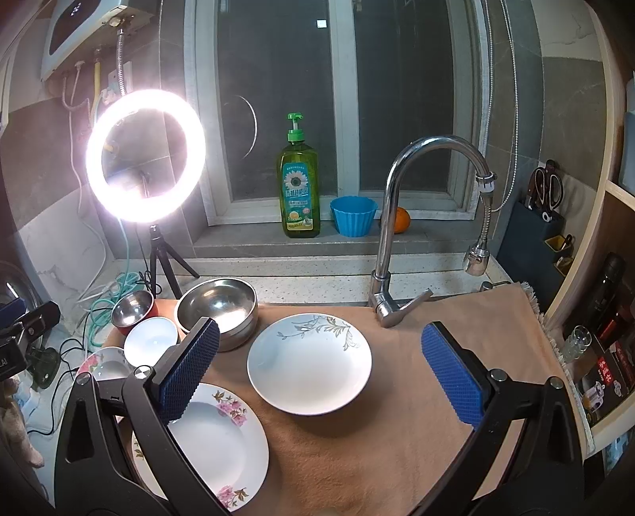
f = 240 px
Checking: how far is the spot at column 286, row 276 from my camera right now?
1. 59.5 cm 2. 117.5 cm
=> 1. 59.5 cm
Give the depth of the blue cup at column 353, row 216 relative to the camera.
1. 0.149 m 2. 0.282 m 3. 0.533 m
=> 3. 0.533 m
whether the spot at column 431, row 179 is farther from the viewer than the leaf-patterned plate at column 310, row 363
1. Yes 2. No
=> 1. Yes
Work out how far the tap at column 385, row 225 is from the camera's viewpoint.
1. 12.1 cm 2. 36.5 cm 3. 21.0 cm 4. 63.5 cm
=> 2. 36.5 cm
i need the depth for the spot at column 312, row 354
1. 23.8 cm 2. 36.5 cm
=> 2. 36.5 cm
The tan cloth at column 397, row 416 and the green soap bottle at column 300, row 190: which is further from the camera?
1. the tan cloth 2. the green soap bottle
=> 2. the green soap bottle
